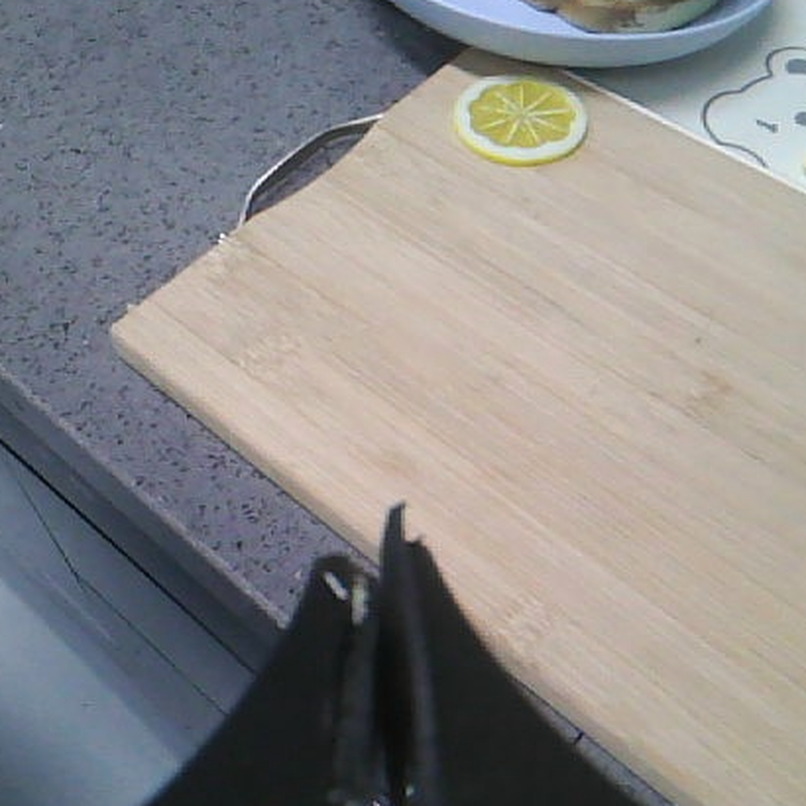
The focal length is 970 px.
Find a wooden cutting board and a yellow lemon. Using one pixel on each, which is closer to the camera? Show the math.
Wooden cutting board: pixel (671, 411), depth ≈ 34.3 cm
Yellow lemon: pixel (518, 118), depth ≈ 42.8 cm
Comparison: 34.3 < 42.8
Closer to the camera: wooden cutting board
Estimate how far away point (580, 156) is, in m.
0.419
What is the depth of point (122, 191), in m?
0.429
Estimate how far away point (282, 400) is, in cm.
34.6
